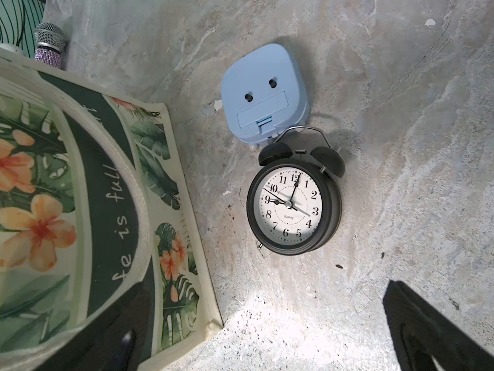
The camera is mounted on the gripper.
The axial distance from the jaws to the black twin-bell alarm clock at pixel (293,203) is 12.4 cm.
Depth-wise, along the approach, the canvas bag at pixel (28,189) lies in front of the fingers by 7.4 cm.
The lateral correction needed for the canvas bag is to the left.
Aiming the tool tip at the blue square clock at pixel (265,96) without moving forward requires 0.0 cm to the right and 3.0 cm up.
Measured sideways from the fingers, the position of the black twin-bell alarm clock at pixel (293,203) is 2.7 cm to the right.
